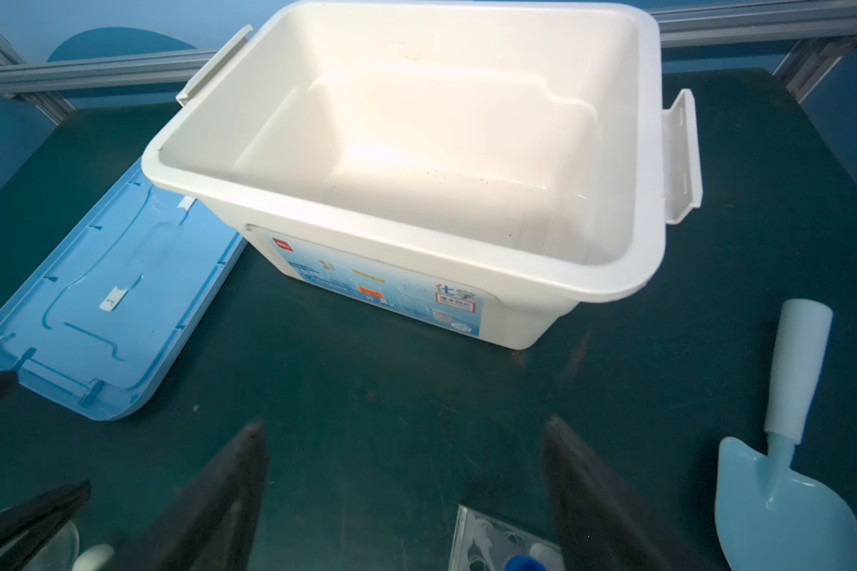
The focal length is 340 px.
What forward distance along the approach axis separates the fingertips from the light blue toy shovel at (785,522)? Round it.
Depth-wise, along the approach, the light blue toy shovel at (785,522) lies in front of the fingers by 2 in.
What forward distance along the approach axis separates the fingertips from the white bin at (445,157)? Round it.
Depth-wise, along the approach, the white bin at (445,157) lies in front of the fingers by 14 in.
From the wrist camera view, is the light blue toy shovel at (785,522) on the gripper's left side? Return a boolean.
False
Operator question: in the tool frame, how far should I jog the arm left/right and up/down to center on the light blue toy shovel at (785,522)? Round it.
To line the gripper up with the light blue toy shovel at (785,522) in its own frame, it should move 10 in to the right and 6 in down.
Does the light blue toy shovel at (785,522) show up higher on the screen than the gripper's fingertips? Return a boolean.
False.
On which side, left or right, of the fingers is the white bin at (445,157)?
The side of the gripper that the white bin at (445,157) is on is the right.
